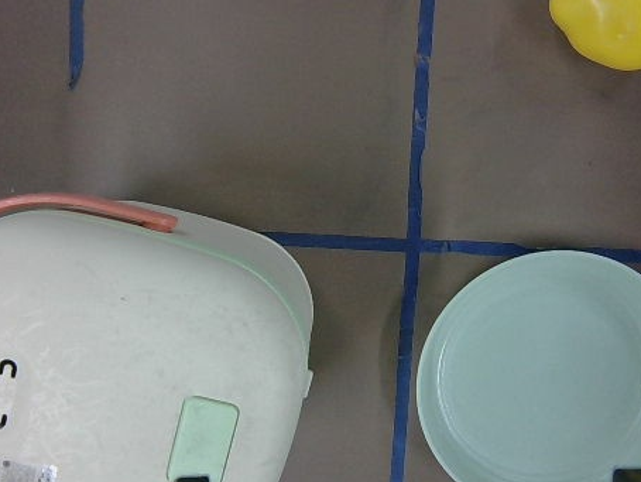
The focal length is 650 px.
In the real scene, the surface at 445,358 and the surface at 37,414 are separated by 11 in, point to point.
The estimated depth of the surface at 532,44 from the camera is 18 in.
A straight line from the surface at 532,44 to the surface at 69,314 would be 14 in long.
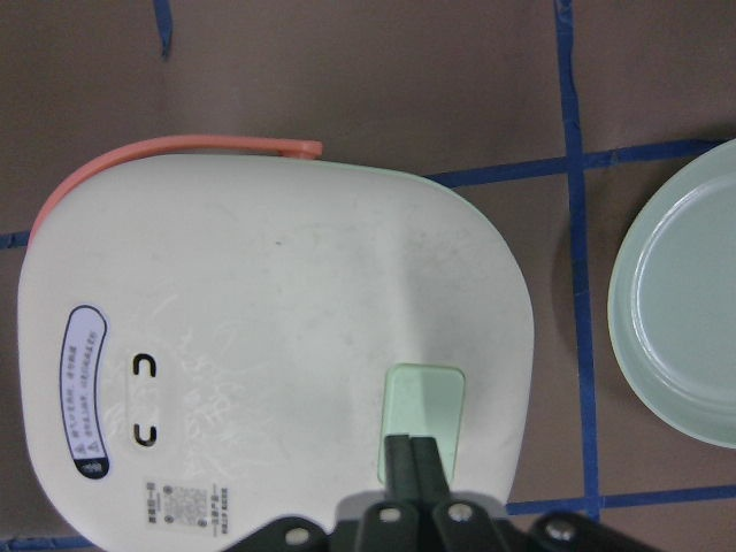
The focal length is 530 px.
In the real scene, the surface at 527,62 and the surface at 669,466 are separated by 11 in, point to point.
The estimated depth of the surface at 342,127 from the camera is 13 in.
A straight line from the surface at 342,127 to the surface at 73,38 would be 7 in long.
